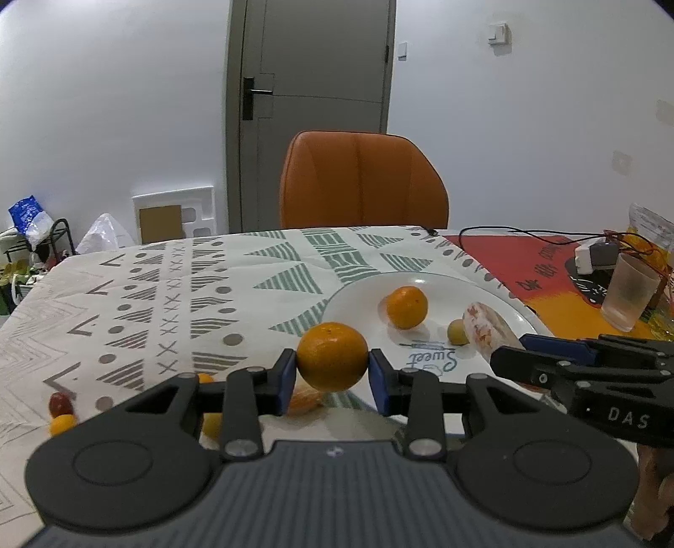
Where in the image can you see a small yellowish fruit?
(457, 332)

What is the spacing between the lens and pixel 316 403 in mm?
218

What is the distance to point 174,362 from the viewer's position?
0.780ft

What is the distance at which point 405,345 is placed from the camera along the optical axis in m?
0.282

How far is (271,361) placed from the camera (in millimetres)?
255

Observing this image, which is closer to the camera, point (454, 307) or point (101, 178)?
point (454, 307)

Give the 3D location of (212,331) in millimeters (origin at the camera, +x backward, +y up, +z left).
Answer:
(-275, -47, 113)

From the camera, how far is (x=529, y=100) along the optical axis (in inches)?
28.53

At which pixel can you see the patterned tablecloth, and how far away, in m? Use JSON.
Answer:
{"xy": [177, 291], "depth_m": 0.335}

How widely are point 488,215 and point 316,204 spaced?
697 millimetres

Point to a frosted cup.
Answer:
(629, 293)

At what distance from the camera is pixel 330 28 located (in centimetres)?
125.2

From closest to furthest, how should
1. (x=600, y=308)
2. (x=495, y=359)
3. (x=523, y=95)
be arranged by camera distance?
1. (x=495, y=359)
2. (x=600, y=308)
3. (x=523, y=95)

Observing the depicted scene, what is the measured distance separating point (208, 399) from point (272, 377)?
1.02 inches

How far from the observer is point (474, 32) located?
2.704 feet

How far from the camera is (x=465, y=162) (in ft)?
3.621

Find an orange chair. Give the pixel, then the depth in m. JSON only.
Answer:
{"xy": [362, 181], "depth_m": 0.792}

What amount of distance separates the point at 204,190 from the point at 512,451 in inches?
66.08

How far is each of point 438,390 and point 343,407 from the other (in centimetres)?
14.9

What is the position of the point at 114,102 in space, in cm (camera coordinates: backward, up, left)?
(-110.0, 90.7, 111.4)

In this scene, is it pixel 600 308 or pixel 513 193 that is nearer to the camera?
pixel 600 308

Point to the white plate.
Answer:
(496, 295)
